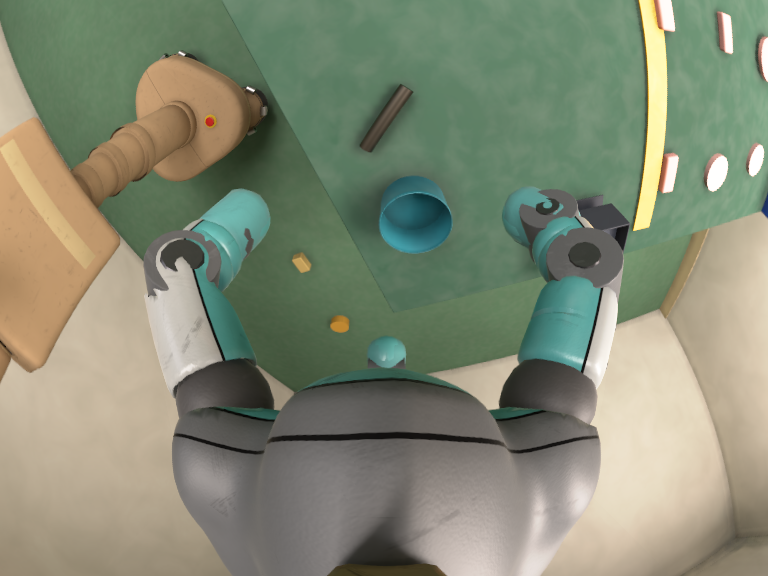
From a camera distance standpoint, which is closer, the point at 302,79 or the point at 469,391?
the point at 302,79

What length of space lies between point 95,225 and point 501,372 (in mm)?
2507

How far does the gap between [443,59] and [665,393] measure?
2.666 meters

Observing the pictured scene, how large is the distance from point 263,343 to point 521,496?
2338mm

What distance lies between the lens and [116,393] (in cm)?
108.6

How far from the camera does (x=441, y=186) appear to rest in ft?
1.349

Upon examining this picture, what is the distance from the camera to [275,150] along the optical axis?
3.483 feet

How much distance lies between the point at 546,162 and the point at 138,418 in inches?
83.60

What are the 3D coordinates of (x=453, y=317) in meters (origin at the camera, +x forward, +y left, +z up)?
(1.858, -0.453, -0.192)

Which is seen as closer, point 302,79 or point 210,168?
point 302,79

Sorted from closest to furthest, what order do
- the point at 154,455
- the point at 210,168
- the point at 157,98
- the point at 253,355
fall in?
1. the point at 253,355
2. the point at 157,98
3. the point at 210,168
4. the point at 154,455

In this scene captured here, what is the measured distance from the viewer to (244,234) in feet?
0.286

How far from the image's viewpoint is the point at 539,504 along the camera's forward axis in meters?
0.036

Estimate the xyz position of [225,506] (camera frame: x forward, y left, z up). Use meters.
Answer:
(0.036, 0.029, -0.039)

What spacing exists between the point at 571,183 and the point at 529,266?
0.619 feet

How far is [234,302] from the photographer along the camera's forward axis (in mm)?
1769

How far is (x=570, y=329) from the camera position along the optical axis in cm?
5.6

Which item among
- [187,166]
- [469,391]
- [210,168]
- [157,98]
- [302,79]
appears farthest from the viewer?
[469,391]

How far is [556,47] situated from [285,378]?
2856 millimetres

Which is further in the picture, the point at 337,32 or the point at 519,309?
the point at 519,309

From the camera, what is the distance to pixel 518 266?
0.525m

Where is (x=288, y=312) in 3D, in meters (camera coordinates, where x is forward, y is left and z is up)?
(1.832, 0.625, -0.160)

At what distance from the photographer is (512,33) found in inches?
9.36
